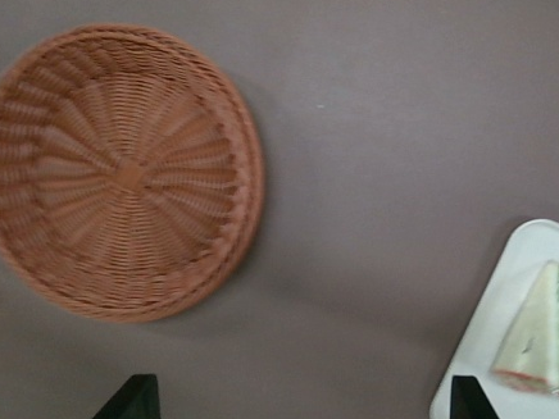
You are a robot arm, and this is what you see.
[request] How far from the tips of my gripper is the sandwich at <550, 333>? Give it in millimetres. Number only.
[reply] 381
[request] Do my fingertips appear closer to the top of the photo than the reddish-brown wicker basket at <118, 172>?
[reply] no
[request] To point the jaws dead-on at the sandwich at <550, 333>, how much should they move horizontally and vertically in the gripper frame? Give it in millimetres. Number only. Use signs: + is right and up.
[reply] (211, -105)
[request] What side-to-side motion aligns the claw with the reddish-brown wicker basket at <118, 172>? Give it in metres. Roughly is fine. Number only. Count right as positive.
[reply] -0.23
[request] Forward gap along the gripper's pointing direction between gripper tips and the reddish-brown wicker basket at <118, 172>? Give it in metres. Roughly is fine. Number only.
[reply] 0.38
